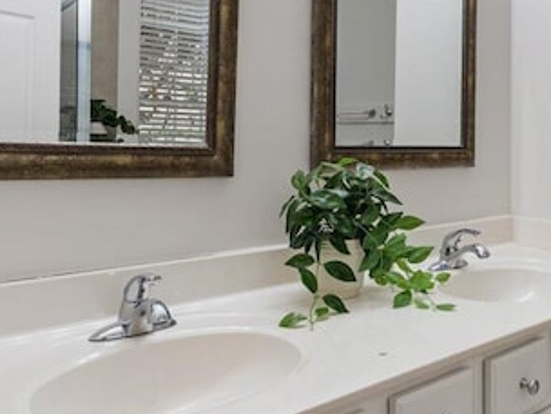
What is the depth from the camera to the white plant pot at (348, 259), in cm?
126.9
